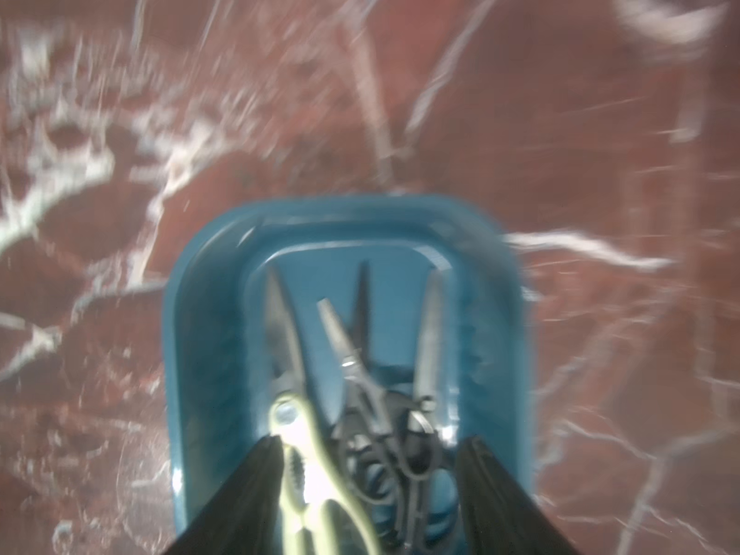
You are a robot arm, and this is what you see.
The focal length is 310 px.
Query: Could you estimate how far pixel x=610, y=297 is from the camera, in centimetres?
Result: 21.9 cm
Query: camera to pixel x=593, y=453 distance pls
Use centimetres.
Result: 22.5 cm
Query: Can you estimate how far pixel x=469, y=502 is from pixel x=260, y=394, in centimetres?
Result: 15.6 cm
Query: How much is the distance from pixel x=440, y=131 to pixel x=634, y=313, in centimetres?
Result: 18.1 cm
